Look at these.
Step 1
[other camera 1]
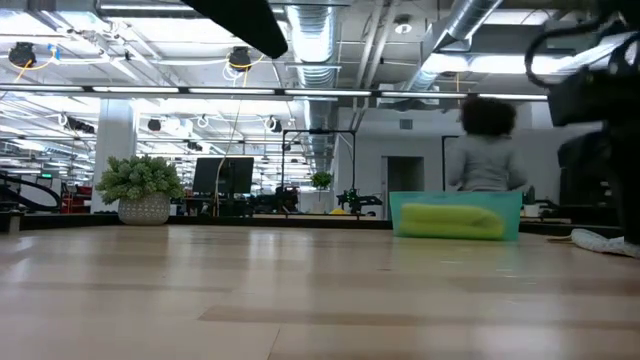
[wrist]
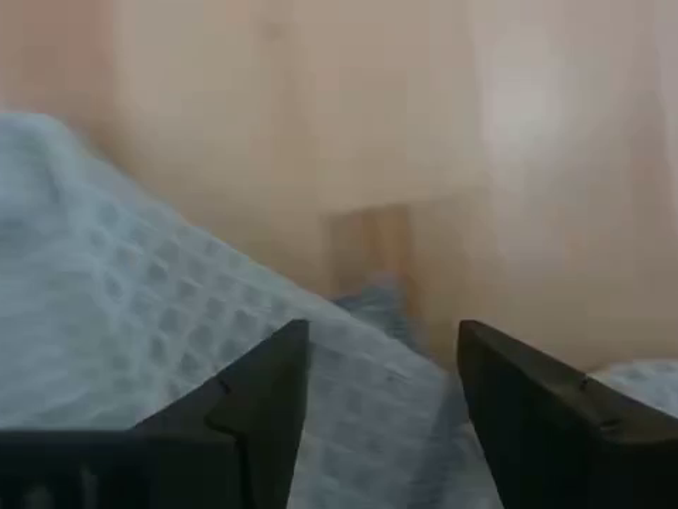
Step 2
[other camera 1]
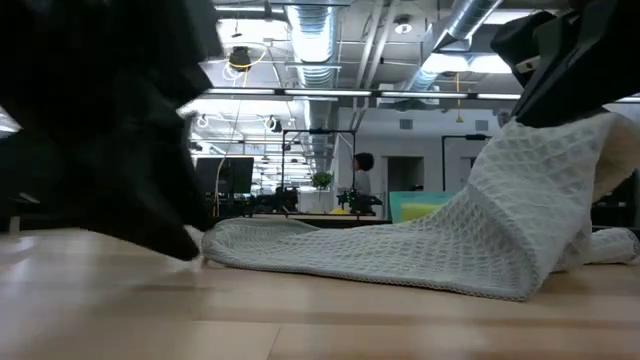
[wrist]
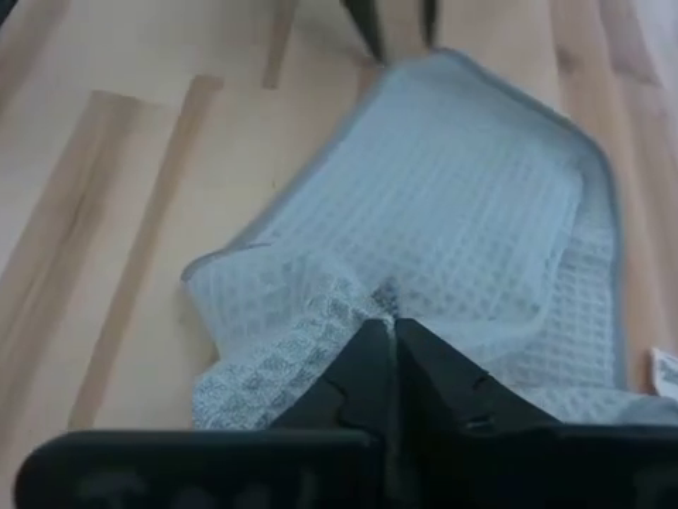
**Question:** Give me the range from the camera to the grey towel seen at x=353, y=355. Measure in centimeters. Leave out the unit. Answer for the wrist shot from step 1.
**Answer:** 10.8

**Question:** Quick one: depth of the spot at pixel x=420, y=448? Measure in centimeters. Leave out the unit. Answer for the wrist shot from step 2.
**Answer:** 7.7

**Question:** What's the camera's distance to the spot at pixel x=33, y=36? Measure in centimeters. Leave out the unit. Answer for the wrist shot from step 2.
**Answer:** 23.3

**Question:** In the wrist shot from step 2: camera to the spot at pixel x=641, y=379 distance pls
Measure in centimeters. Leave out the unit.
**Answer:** 21.6

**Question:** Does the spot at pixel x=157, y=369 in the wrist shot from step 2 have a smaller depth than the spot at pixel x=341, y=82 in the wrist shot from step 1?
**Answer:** no

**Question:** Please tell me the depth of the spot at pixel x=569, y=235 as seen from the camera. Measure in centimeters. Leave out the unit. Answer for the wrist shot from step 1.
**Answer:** 11.7

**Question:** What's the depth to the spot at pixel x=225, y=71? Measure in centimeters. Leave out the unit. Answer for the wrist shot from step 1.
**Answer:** 12.7

